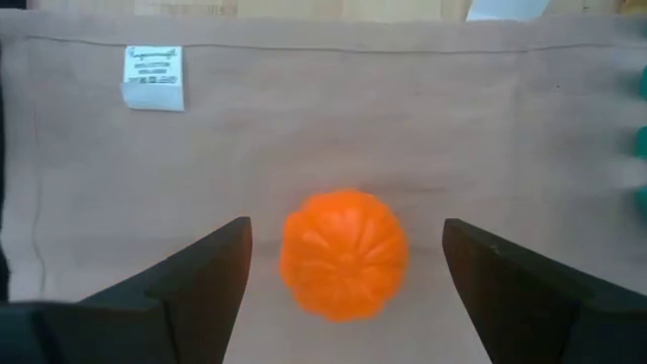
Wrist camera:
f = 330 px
Q1. Determine whether the orange toy pumpkin at <344, 252> is wider than 100 millimeters. Return a boolean.
A1. false

Q2. Find the depth of the white label at <153, 77>.
A2. 144 millimeters

Q3. Which is farther away in this picture, the orange toy pumpkin at <344, 252> or the tan cloth at <302, 120>?
A3. the tan cloth

Q4. What's the straight distance from the orange toy pumpkin at <344, 252> over to the white label at <153, 77>?
A4. 112 millimeters

